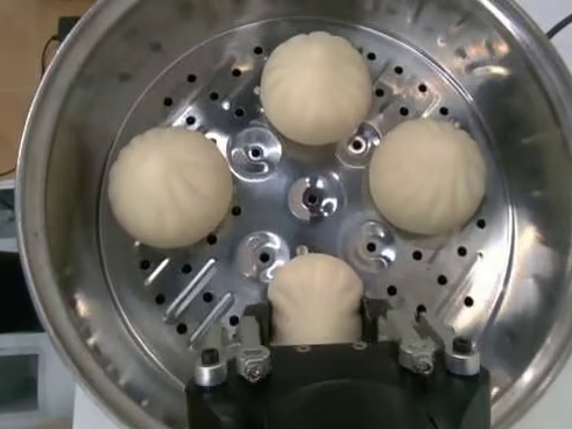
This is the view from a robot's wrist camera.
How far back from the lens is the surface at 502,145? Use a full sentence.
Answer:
The camera is separated from the surface at 502,145 by 24.9 cm.
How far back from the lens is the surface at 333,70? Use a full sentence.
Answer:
The camera is separated from the surface at 333,70 by 22.6 cm.
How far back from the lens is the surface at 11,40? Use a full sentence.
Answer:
The camera is separated from the surface at 11,40 by 129.3 cm.
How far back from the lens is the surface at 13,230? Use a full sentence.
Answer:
The camera is separated from the surface at 13,230 by 93.2 cm.
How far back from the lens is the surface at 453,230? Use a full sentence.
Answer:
The camera is separated from the surface at 453,230 by 25.7 cm.
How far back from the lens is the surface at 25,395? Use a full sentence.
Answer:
The camera is separated from the surface at 25,395 by 81.4 cm.
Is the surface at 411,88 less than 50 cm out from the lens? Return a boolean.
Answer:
true
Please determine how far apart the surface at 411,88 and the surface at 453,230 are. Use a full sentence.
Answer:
Measured in 3D, the distance from the surface at 411,88 to the surface at 453,230 is 10.9 cm.
